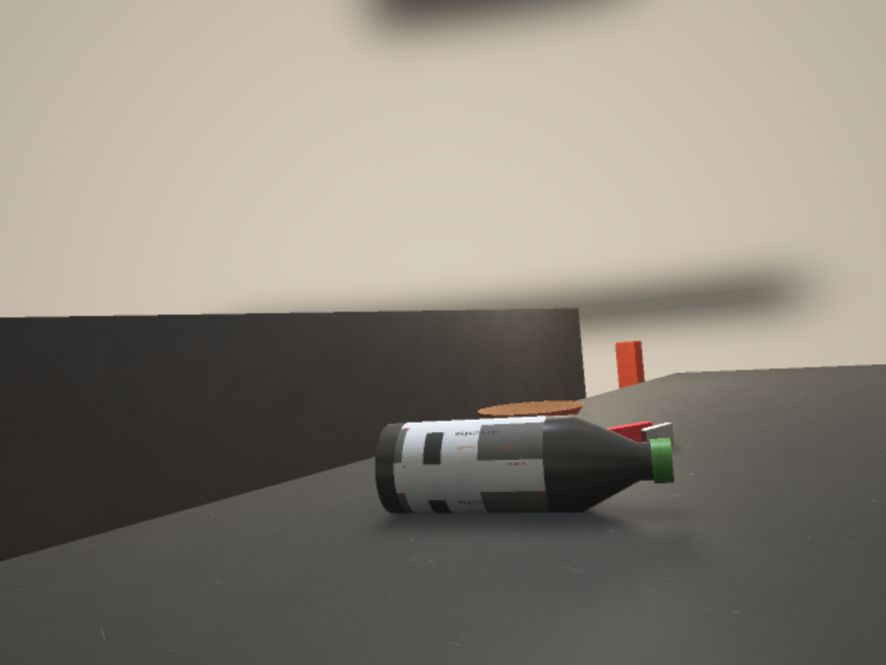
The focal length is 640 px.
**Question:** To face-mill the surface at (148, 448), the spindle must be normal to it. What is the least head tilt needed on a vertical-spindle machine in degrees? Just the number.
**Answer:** 90

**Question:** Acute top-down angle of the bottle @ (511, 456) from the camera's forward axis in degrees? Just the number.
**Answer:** 73

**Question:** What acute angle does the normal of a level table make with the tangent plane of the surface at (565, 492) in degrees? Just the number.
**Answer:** 24

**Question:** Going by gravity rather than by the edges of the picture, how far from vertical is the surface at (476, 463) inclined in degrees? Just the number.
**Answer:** 14

